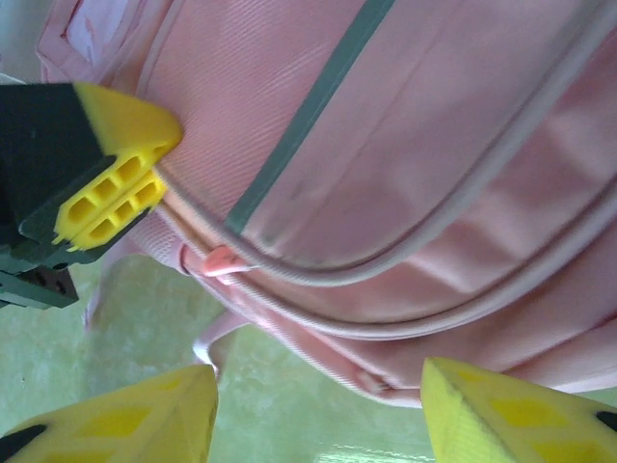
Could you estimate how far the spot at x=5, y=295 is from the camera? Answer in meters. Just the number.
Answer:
0.146
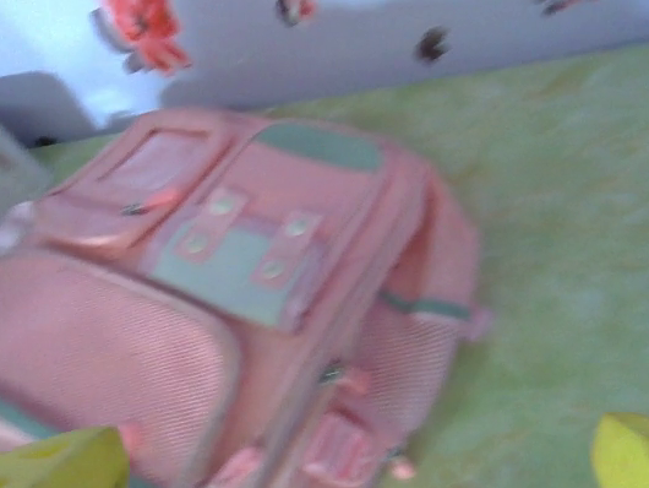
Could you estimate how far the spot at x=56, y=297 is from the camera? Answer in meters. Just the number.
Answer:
0.318
